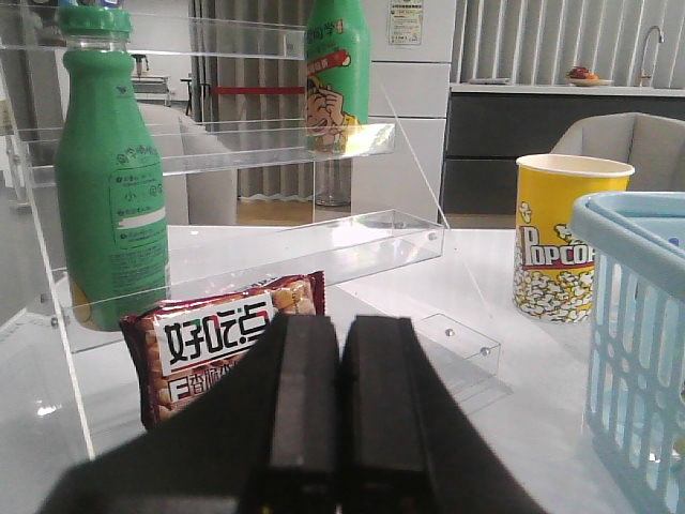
I want to know how far point x=529, y=447 is from the camera. Roughly is fine. Answer: About 16 inches from the camera.
Depth reading at the brown snack packet at x=219, y=343? Roughly is fine. Answer: Somewhere near 13 inches.
How much distance lies between the brown snack packet at x=219, y=343 and point x=392, y=381, point to point? Roughly is fine. Answer: Around 11 inches.
Which is at a greater distance from the camera, point x=108, y=243 or point x=255, y=477? Answer: Point x=108, y=243 sits farther back.
Find the distance between point x=470, y=254 and the camera. Roughly is fine. Answer: Approximately 32 inches.
